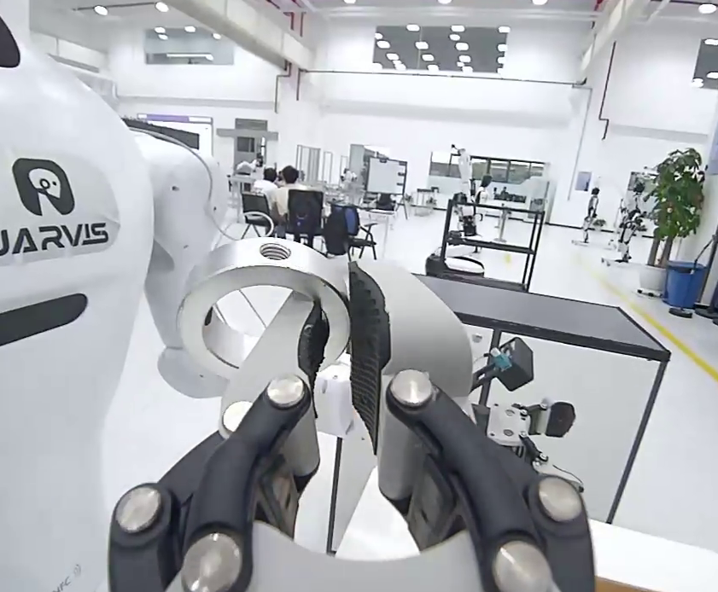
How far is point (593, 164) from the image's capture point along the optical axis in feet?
18.759

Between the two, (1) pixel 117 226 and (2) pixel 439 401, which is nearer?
(2) pixel 439 401

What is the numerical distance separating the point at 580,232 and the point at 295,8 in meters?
5.430

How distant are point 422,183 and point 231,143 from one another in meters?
2.853

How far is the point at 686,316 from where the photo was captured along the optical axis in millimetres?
4050

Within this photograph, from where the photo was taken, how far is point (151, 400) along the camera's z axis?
2090 millimetres

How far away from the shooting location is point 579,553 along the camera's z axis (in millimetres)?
63

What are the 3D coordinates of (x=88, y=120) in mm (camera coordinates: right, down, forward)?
(-185, -118, 274)

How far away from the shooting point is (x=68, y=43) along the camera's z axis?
5.281 m

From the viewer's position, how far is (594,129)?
5.620 m

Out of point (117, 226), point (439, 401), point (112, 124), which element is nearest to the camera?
point (439, 401)

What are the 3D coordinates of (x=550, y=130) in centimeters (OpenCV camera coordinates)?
(272.0, -240.7, 578.0)

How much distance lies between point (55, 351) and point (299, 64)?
6.895 m

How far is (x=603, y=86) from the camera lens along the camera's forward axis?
5.479m

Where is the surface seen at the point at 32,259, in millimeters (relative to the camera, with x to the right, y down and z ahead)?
(-173, -19, 216)

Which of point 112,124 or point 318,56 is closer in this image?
point 112,124

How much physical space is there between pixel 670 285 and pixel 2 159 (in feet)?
17.311

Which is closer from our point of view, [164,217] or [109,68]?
[164,217]

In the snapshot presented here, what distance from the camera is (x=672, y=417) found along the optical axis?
91.07 inches

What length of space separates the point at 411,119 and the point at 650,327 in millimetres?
4282

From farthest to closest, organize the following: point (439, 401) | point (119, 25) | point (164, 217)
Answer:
point (119, 25), point (164, 217), point (439, 401)

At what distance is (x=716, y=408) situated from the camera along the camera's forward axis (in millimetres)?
2422

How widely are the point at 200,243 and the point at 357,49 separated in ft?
21.952
